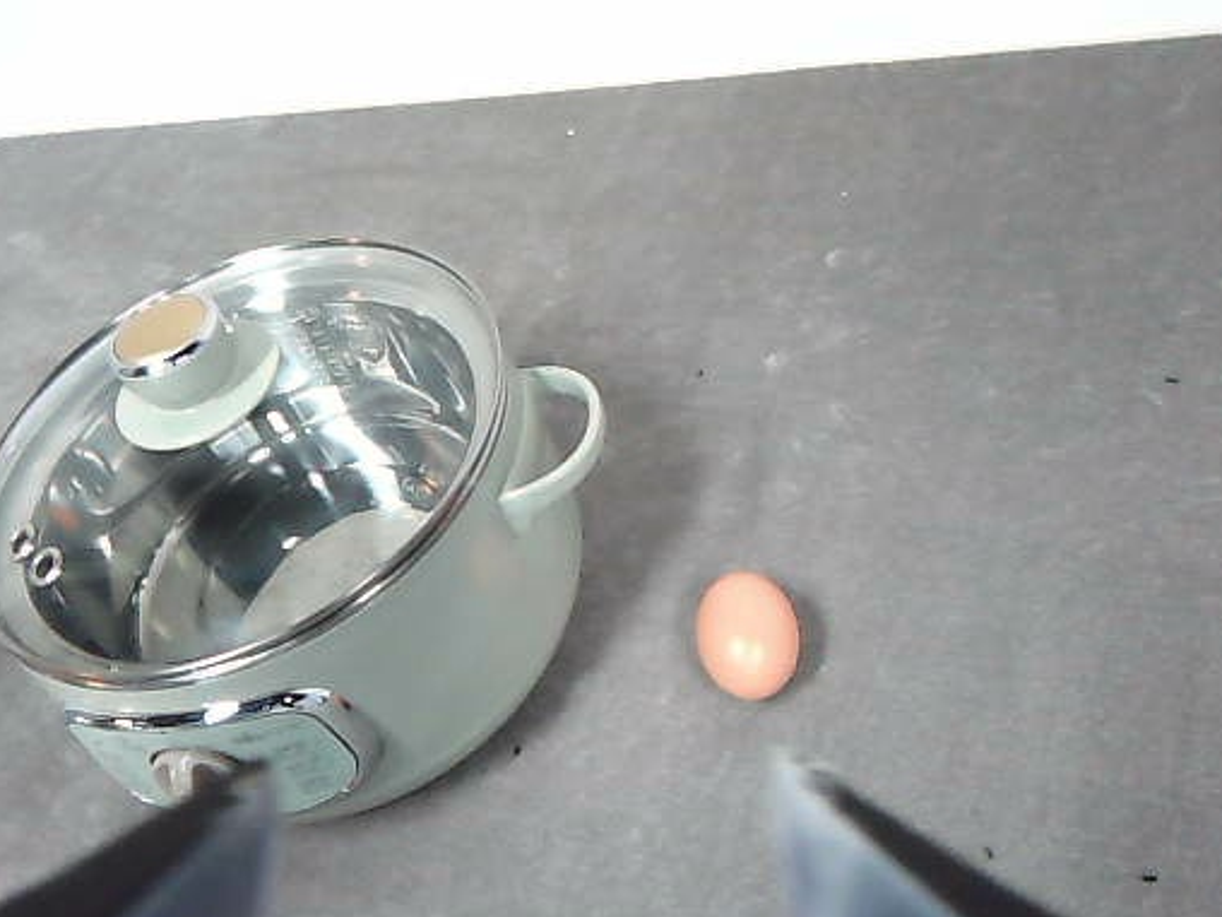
(1) Estimate the pot's real width, not how big it looks in the image. Tell me briefly.
Solution: For the pot, the width is 26.5 cm.
(2) Width across the egg, please. Tell me briefly.
Solution: To fit around the egg, the fingers should spread 4.5 cm.
